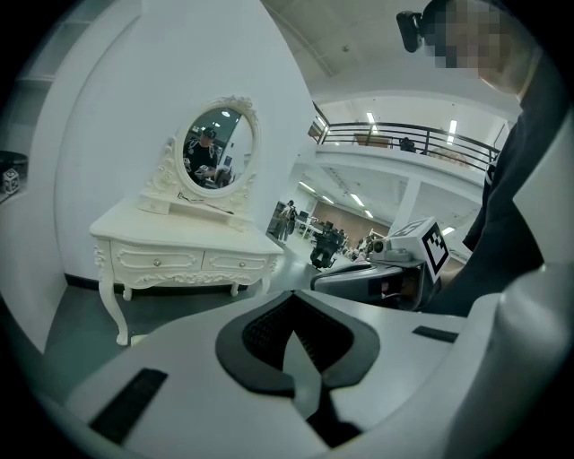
how far the dressing table at 183,246 from the spot at 247,114
Tell me briefly.
~2.9 ft
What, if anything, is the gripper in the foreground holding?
The gripper does not appear to be holding any object.
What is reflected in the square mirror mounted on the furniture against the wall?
The mirror is oval; it reflects a person.
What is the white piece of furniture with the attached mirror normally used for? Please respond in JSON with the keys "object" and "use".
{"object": "dressing table", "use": "sitting at to groom oneself, apply make-up and store personal items"}
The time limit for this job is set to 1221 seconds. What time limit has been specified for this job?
The specified time limit for this job is 1221 seconds.
Of the dressing table at 183,246 and the spot at 356,137, which lies nearer to the camera? Answer in a sentence.
I'd say the dressing table at 183,246.
Estimate the camera's range to the spot at 286,171. Tell me briefly.
About 3.9 ft from the camera.
